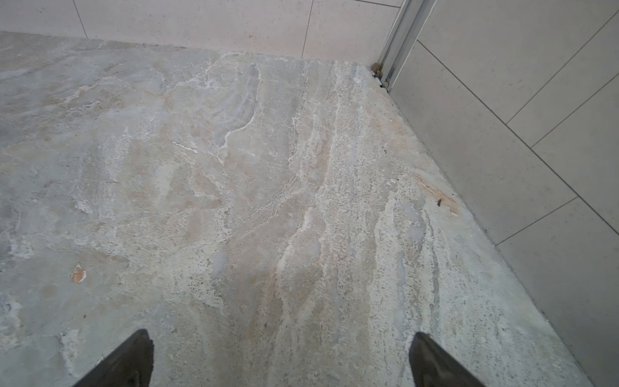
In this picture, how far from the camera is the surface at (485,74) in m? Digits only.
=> 0.309
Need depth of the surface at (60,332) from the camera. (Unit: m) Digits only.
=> 0.128
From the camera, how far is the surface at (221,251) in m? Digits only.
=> 0.181
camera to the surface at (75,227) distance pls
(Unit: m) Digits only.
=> 0.163
